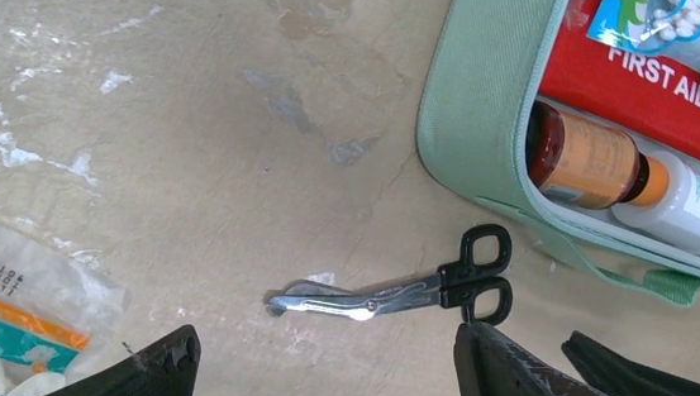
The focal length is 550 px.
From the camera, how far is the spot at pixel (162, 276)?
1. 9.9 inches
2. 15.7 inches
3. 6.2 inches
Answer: 1
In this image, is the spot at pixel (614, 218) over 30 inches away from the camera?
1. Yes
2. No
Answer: 2
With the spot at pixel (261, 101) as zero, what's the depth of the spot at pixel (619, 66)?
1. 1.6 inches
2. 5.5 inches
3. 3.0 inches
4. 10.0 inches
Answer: 1
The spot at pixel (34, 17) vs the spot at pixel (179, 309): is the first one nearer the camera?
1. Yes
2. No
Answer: 1
